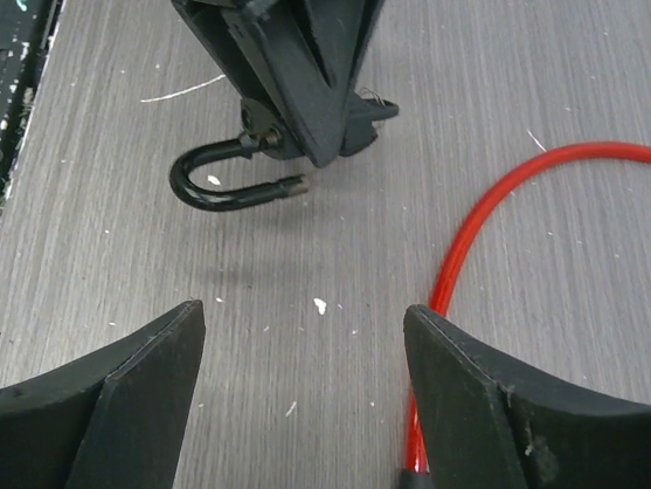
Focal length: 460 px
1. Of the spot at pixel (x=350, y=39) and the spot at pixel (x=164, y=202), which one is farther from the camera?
spot at pixel (x=164, y=202)
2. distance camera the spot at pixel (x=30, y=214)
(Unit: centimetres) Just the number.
25.9
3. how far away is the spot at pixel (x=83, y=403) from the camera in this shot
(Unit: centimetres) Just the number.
7.0
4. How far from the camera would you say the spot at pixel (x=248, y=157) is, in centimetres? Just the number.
20.6
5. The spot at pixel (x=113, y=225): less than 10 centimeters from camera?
No
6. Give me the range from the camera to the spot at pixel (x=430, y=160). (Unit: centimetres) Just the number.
35.3
